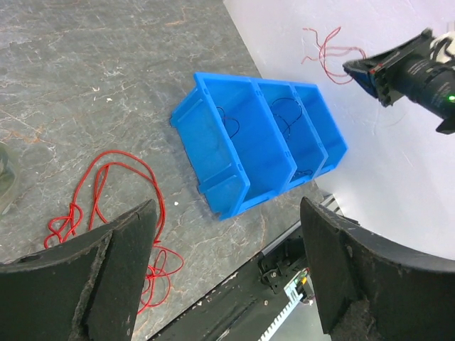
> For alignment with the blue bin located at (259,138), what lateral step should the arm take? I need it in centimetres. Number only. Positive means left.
-6.0
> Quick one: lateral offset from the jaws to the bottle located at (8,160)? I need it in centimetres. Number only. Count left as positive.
+26.1
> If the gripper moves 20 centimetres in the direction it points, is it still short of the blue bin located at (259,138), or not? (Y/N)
Y.
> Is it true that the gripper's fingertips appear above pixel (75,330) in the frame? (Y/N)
Y.
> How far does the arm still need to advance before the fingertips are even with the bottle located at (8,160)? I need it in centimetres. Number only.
14.1
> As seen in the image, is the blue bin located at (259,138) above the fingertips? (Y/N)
Y.
